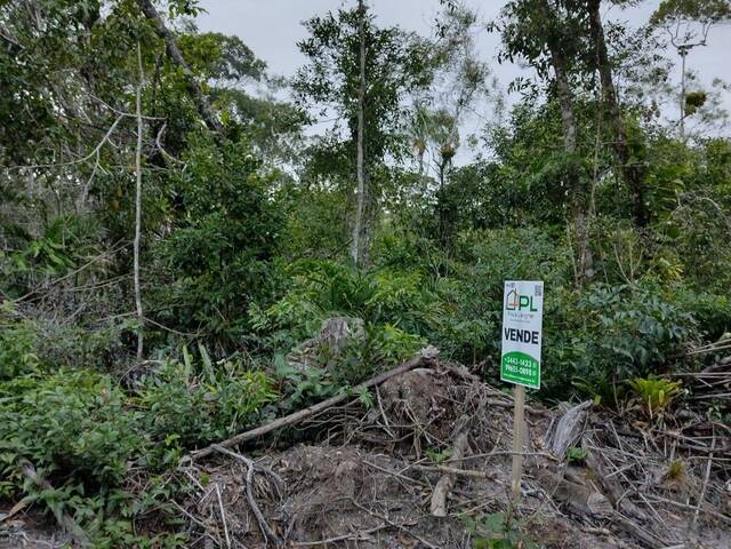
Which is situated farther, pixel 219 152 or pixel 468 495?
pixel 219 152

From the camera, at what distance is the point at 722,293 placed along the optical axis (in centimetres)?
621

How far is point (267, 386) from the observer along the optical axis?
3373mm

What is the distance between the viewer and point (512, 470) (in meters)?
2.85

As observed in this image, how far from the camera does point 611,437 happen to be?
3602 mm

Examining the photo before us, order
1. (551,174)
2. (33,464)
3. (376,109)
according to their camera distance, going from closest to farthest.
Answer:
(33,464)
(551,174)
(376,109)

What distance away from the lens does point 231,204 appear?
5027mm

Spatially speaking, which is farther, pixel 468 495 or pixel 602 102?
pixel 602 102

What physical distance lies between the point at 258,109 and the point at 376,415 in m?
16.6

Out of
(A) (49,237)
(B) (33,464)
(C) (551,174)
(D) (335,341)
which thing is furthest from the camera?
(C) (551,174)

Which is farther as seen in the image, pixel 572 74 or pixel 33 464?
pixel 572 74

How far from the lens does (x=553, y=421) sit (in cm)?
365

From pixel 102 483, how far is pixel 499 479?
7.49 ft

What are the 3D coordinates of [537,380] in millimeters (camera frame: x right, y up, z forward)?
(953, -585, 2639)

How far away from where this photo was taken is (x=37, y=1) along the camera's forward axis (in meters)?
4.95

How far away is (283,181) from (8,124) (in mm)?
3048

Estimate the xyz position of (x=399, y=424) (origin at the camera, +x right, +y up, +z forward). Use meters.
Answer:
(0.23, -1.01, 3.21)

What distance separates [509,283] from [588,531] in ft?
4.69

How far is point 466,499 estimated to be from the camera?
2.76 m

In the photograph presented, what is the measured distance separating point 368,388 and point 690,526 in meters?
2.11

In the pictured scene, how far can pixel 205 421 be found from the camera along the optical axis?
311cm

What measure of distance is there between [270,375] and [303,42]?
346 inches

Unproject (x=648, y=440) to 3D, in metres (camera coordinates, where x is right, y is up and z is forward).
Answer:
(2.15, -1.26, 3.62)
